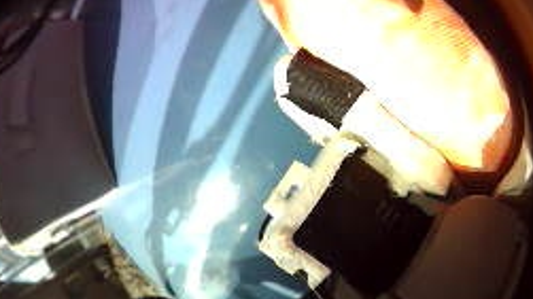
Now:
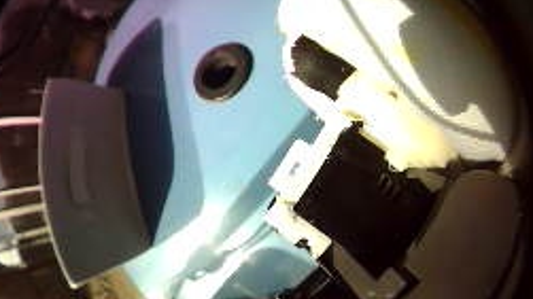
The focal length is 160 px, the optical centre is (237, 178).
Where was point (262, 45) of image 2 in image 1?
out of view
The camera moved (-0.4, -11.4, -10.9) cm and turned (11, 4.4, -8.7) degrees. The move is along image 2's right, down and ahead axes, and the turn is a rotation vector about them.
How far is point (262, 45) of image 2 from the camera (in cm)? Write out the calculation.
In image 1: out of view, so can't triangulate
Estimated depth ≈ 13.5 cm
